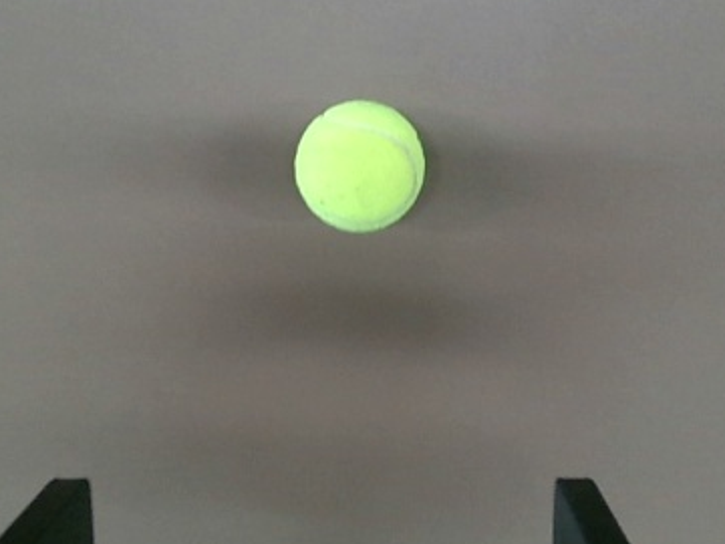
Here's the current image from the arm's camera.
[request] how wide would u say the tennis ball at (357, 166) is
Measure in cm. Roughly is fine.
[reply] roughly 6 cm
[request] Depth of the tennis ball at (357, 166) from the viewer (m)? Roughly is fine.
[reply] It's 0.37 m away.
